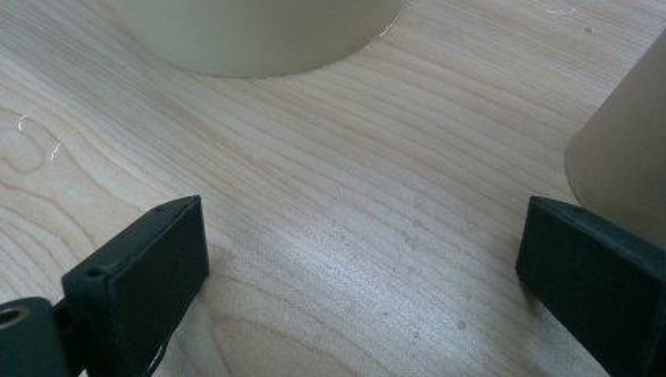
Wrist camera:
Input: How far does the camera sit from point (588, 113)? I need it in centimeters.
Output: 12.4 centimeters
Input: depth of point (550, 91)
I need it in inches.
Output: 5.1 inches
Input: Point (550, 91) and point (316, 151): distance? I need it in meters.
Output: 0.093 meters
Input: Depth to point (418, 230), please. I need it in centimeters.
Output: 10.4 centimeters
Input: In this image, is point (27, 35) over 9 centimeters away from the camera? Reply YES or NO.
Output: YES
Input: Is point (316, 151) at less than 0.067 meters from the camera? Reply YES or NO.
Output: NO
